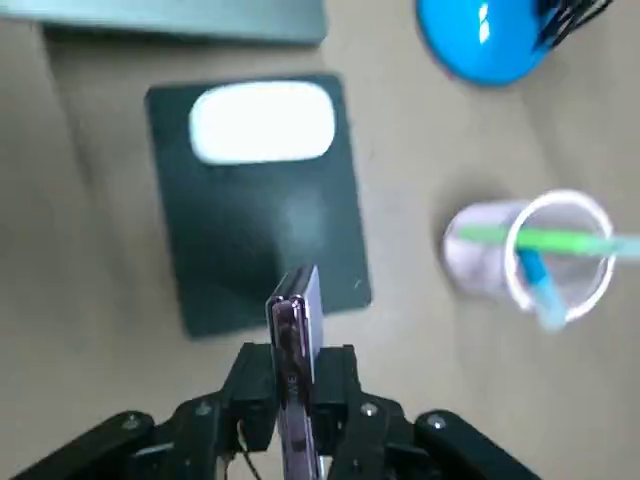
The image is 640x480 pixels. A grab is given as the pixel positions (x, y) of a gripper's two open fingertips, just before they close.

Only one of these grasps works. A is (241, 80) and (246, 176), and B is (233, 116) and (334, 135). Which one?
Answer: A

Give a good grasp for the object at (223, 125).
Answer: [[257, 78], [269, 176]]

